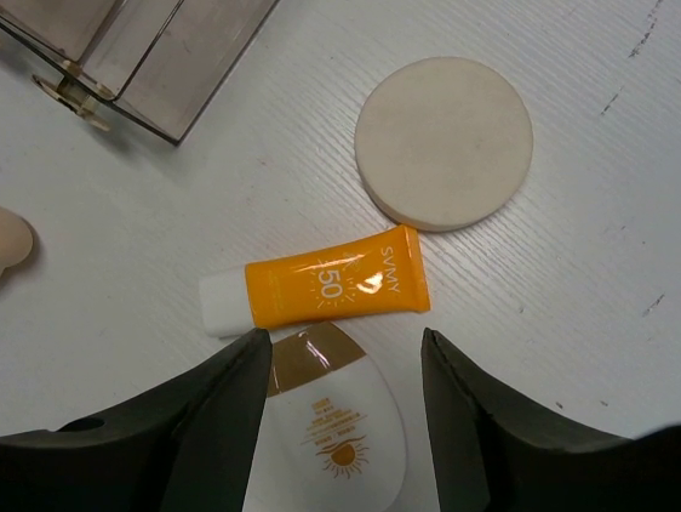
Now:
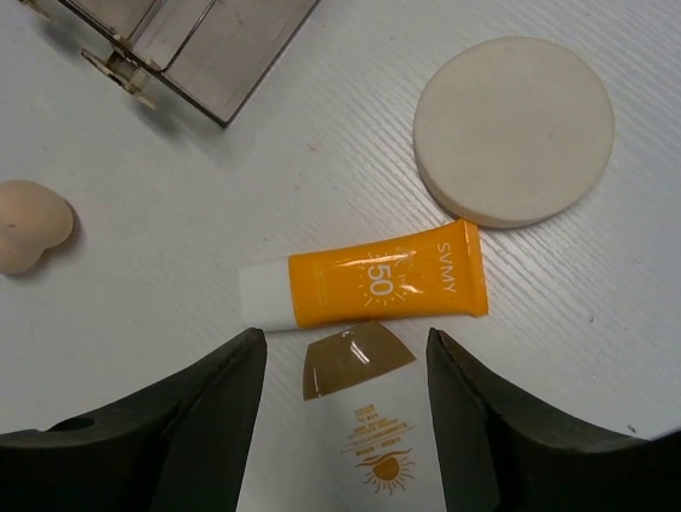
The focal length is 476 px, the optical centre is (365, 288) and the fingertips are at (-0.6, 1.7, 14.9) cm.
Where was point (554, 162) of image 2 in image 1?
[482, 170]
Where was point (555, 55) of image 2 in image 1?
[479, 73]
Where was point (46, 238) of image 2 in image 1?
[6, 257]
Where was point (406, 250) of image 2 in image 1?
[353, 255]
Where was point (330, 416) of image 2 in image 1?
[290, 411]
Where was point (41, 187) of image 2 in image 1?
out of view
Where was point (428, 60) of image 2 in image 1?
[366, 77]
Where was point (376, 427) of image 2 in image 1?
[332, 418]
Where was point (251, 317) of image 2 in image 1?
[212, 323]
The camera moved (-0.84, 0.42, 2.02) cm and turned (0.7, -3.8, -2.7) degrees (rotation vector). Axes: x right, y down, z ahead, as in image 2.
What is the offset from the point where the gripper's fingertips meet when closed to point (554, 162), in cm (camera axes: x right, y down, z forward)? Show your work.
Match in image 1: (482, 170)
Lens distortion: small
Corrected for the turn = (482, 170) rotated by (-0.7, 3.8, 2.7) degrees = (521, 180)
Parallax in x = 521 − 554 = -33 px
Pixels from centre = 521 − 365 = 156 px
Depth = (focal length × move right − pixels from centre × move ahead) / parallax = (476 × (-0.84) − 156 × 2.02) / (-33) = (-399.84 − 315.12) / (-33) = -714.96 / (-33) = 21.7 cm
Right of the camera = (x − centre x) × depth / focal length = (554 − 365) × 21.7 / 476 = 8.6 cm
Down from the camera = (y − centre y) × depth / focal length = (162 − 288) × 21.7 / 476 = -5.7 cm
Offset = (right, down, depth) − fingertips = (8.6, -5.7, 21.7) − (-0.6, 1.7, 14.9) = (9.2, -7.4, 6.8) cm
Between the fingers? no
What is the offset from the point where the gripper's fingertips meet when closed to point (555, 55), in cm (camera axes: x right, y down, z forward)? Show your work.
Match in image 1: (479, 73)
Lens distortion: small
Corrected for the turn = (479, 73) rotated by (-0.7, 3.8, 2.7) degrees = (522, 82)
Parallax in x = 522 − 555 = -33 px
Pixels from centre = 522 − 365 = 157 px
Depth = (focal length × move right − pixels from centre × move ahead) / parallax = (476 × (-0.84) − 157 × 2.02) / (-33) = (-399.84 − 317.14) / (-33) = -716.98 / (-33) = 21.7 cm
Right of the camera ≈ 8.8 cm
Down from the camera ≈ -10.8 cm
Offset = (right, down, depth) − fingertips = (8.8, -10.8, 21.7) − (-0.6, 1.7, 14.9) = (9.4, -12.5, 6.8) cm
Between the fingers? no
